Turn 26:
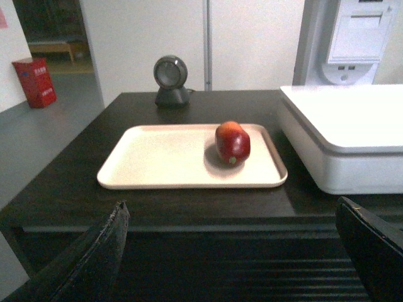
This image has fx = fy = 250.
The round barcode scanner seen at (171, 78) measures 82 millimeters across.
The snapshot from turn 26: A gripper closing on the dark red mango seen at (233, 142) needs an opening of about 57 millimeters.
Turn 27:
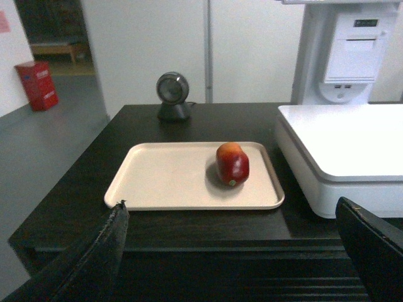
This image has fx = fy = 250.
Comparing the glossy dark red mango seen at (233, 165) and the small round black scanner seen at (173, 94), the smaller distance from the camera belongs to the glossy dark red mango.
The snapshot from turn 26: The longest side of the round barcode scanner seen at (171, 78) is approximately 135 millimeters.
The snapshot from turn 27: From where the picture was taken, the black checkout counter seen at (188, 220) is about 396 millimeters away.
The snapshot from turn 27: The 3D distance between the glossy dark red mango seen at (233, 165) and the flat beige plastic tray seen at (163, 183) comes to 136 millimeters.
